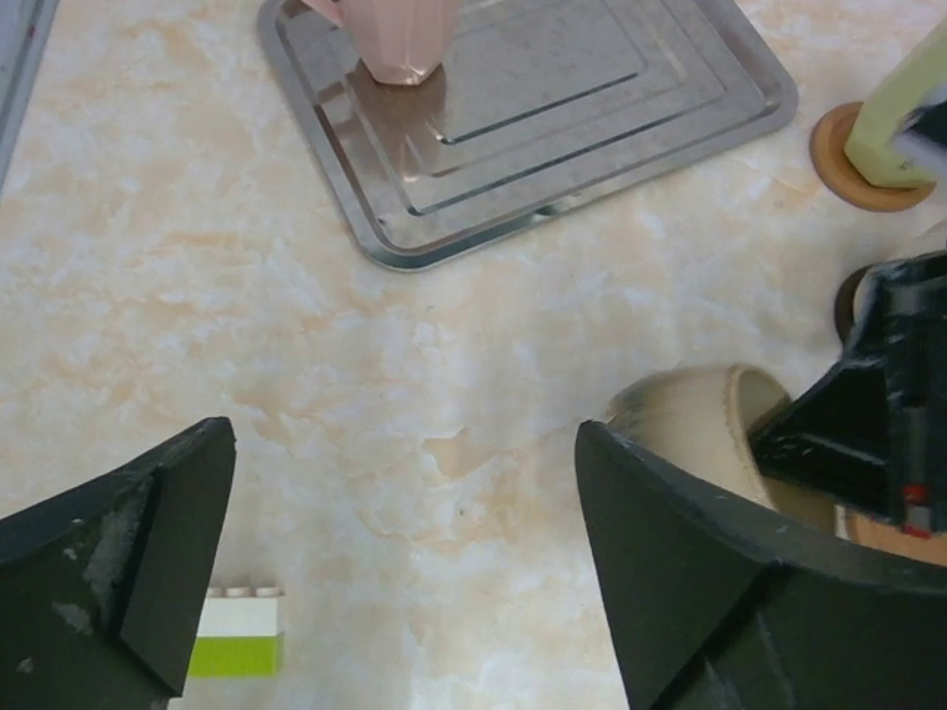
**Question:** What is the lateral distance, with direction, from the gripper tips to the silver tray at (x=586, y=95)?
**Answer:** Right by 0.139 metres

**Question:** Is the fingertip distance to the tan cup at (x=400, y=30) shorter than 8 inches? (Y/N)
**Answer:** N

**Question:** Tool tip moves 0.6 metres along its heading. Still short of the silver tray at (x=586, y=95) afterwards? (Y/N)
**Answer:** N

